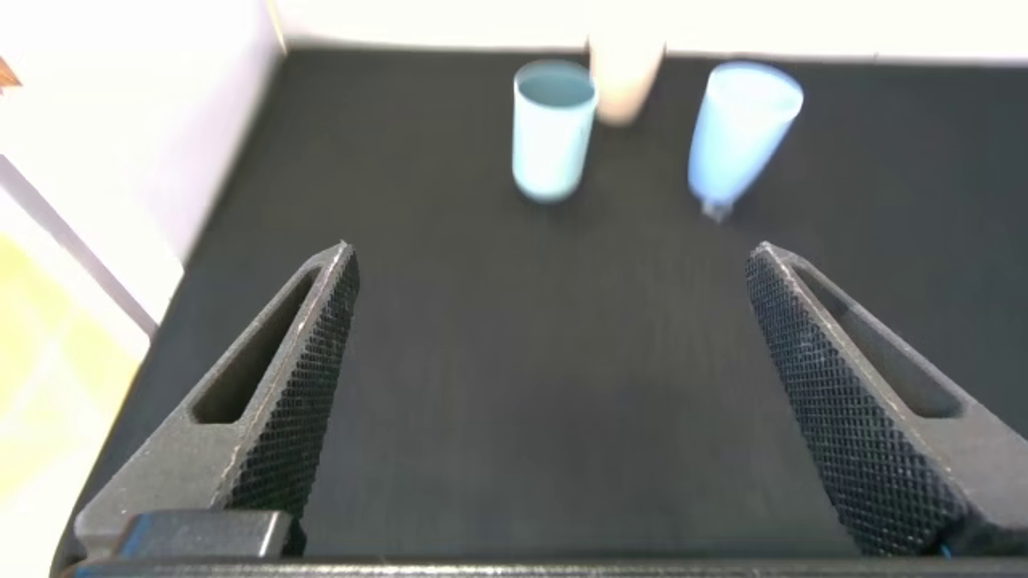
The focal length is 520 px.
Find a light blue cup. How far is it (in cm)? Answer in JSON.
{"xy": [739, 130], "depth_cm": 42.5}
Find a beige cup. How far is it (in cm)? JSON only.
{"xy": [627, 77], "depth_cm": 53.2}
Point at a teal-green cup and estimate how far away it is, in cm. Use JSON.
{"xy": [553, 130], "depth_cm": 43.6}
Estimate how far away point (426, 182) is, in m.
0.512
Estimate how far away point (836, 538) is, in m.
0.310
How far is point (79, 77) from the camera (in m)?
0.333
